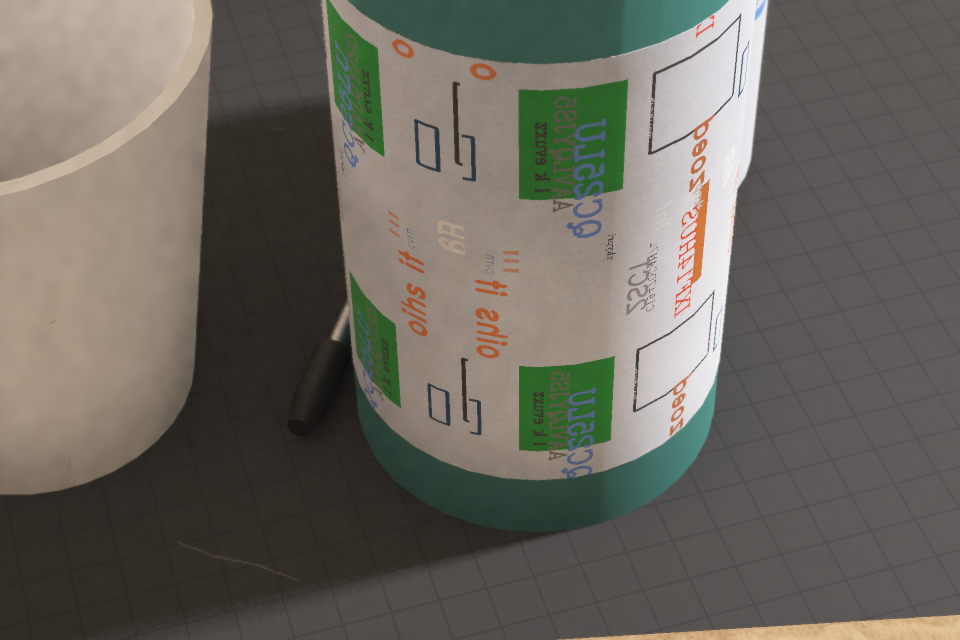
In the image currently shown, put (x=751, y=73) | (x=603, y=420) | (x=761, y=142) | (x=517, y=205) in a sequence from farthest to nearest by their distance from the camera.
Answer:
(x=761, y=142), (x=751, y=73), (x=603, y=420), (x=517, y=205)

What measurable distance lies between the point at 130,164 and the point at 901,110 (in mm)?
197

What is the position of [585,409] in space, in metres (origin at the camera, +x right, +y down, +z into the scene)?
(0.018, 0.015, 0.349)

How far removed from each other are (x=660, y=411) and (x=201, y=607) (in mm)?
88

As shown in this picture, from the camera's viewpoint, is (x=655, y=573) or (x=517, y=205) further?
(x=655, y=573)

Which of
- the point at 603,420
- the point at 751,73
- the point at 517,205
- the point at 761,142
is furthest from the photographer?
the point at 761,142

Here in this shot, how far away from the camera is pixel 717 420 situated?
1.279 feet

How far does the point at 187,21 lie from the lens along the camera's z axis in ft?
1.154

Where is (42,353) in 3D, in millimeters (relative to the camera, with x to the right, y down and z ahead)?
(-74, 6, 346)

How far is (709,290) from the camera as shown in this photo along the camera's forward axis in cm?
34.9

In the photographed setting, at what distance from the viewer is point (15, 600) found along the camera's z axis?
36.3 centimetres

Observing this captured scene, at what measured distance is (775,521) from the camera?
1.222 ft

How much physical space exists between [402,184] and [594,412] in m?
0.057

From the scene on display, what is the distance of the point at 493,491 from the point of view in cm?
36.5

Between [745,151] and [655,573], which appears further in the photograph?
[745,151]

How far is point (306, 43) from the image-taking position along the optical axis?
0.471m

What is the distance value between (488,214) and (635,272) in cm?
2.8

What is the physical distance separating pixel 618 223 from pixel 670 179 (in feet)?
0.035

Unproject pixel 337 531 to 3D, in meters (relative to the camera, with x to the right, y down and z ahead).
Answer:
(-0.026, 0.039, 0.373)

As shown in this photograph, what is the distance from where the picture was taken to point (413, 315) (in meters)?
0.341

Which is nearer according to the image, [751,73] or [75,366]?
[75,366]

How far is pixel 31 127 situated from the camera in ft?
1.300

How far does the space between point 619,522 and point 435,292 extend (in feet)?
0.217
